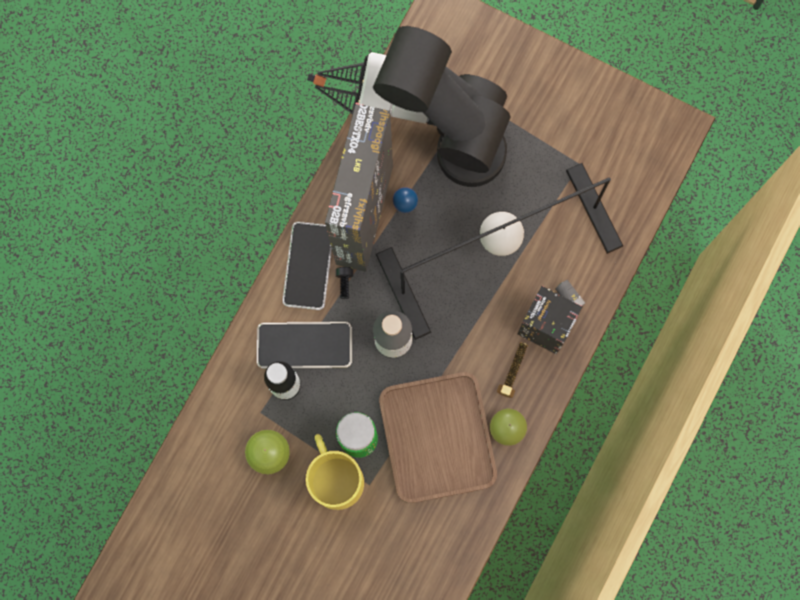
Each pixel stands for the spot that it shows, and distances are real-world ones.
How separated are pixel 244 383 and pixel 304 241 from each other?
0.850 ft

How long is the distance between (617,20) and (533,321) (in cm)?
131.4

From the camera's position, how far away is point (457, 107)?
6.932 feet

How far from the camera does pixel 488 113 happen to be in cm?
218.9

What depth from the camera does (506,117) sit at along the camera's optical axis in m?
2.21

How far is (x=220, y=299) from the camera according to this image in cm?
311.6

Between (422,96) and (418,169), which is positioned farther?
(418,169)

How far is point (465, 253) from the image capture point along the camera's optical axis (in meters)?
2.31

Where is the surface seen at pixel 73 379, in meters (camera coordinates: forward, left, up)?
(3.084, 0.737, -0.180)

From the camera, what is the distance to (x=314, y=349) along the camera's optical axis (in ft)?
7.45

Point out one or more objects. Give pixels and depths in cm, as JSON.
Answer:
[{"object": "bolt", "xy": [344, 280], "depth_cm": 227.8}]

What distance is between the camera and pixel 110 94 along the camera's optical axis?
3212 millimetres

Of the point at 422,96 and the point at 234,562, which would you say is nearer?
the point at 422,96

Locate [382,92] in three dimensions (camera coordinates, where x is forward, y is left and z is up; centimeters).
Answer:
(205.3, 2.6, 31.2)

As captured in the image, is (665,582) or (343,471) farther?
(665,582)

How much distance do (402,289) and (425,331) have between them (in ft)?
0.28

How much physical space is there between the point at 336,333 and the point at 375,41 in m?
1.17

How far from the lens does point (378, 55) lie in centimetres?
226.6
